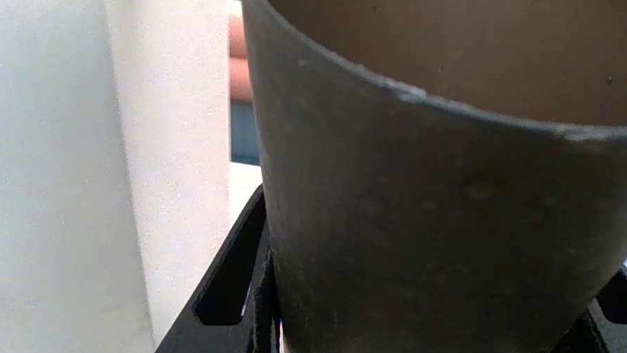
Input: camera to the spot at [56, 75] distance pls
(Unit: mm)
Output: around 102 millimetres
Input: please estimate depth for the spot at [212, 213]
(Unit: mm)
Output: around 201 millimetres
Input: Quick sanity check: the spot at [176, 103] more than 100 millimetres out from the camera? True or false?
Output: true
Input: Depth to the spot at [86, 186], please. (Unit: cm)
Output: around 11.4 centimetres
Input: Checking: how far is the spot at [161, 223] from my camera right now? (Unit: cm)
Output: around 14.7 centimetres
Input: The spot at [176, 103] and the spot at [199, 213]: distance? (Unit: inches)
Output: around 2.0 inches
